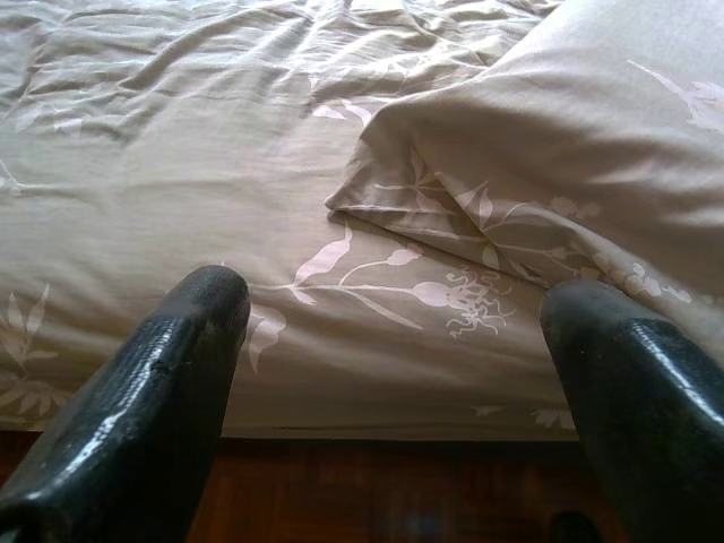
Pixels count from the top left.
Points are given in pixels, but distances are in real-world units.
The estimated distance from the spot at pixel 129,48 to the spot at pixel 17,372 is 35.8 centimetres.
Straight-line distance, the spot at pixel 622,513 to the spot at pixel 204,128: 45.9 centimetres.
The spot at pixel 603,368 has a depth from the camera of 7.7 centimetres.
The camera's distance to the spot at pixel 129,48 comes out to 50.1 centimetres.
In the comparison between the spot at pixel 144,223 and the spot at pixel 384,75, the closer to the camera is the spot at pixel 144,223.
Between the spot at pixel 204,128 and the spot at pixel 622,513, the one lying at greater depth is the spot at pixel 204,128.
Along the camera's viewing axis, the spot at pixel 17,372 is 39.1 centimetres out.
